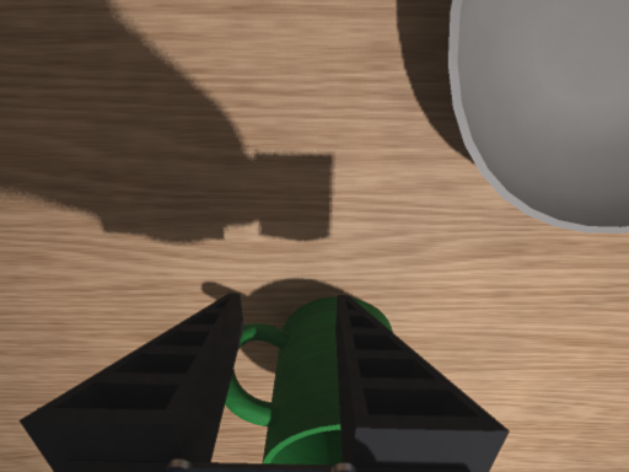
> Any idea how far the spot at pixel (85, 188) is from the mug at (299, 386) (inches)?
roughly 6.0 in
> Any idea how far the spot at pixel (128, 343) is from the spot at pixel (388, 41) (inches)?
roughly 9.6 in
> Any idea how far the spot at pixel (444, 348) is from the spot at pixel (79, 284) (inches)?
roughly 9.7 in
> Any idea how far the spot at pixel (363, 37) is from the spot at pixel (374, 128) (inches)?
roughly 1.5 in
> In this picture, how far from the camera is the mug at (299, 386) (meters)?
roughly 0.142 m
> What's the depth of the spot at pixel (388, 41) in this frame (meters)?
roughly 0.130 m
